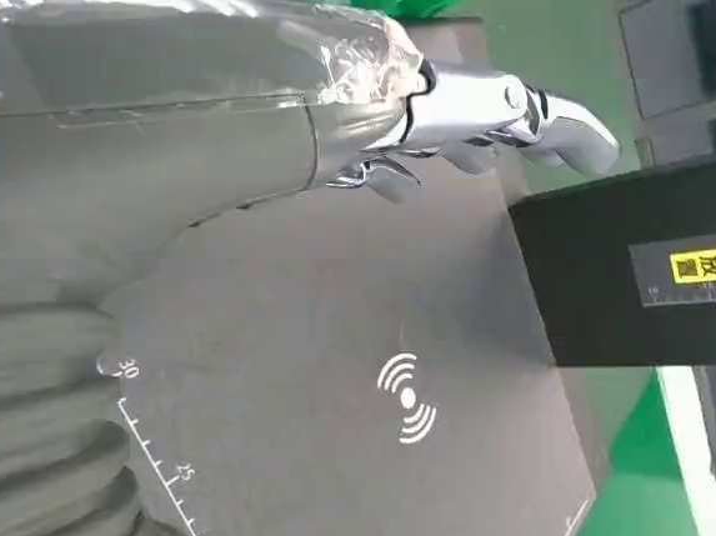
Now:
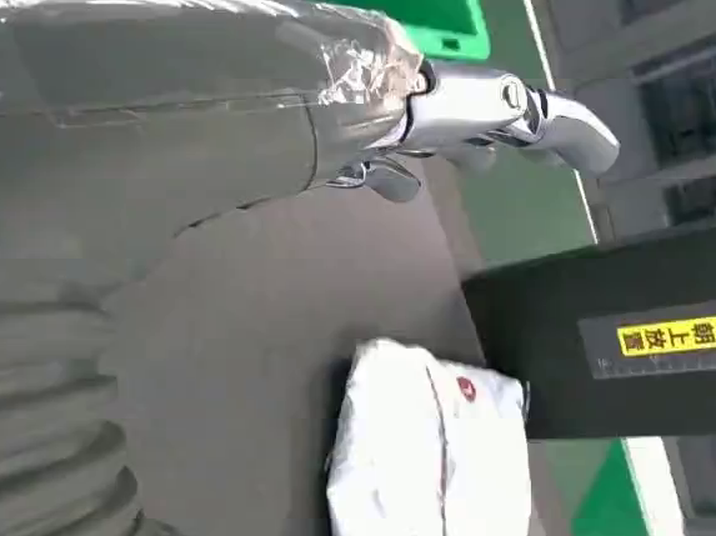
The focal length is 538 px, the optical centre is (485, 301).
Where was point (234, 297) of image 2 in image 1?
[287, 212]
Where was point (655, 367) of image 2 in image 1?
[708, 296]
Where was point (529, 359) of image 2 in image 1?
[574, 286]
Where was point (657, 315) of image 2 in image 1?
[714, 241]
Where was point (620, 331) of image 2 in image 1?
[673, 258]
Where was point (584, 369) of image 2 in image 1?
[633, 296]
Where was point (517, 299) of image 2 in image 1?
[566, 224]
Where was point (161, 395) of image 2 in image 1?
[223, 305]
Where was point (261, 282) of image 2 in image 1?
[313, 198]
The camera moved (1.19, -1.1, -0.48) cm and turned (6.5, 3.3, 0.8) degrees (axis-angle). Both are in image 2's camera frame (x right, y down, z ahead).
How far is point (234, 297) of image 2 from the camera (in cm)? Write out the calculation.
In image 1: (287, 212)
Lens distortion: small
Without the rotation = (287, 212) rotated by (-6.5, -3.3, -0.8) degrees = (253, 275)
Parallax in y = 275 − 297 = -22 px
Pixels from centre = 275 − 301 = -26 px
Depth = (focal length × move down − pixels from centre × move ahead) / parallax = (538 × (-1.1) − (-26) × (-0.48)) / (-22) = (-591.8 − 12.48) / (-22) = -604.28 / (-22) = 27.5 cm
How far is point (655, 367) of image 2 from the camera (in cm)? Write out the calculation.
In image 1: (708, 296)
Lens distortion: small
Without the rotation = (708, 296) rotated by (-6.5, -3.3, -0.8) degrees = (674, 354)
Parallax in x = 674 − 655 = 19 px
Pixels from centre = 674 − 485 = 189 px
Depth = (focal length × move right − pixels from centre × move ahead) / parallax = (538 × 1.19 − 189 × (-0.48)) / 19 = (640.22 − (-90.72)) / 19 = 730.94 / 19 = 38.5 cm
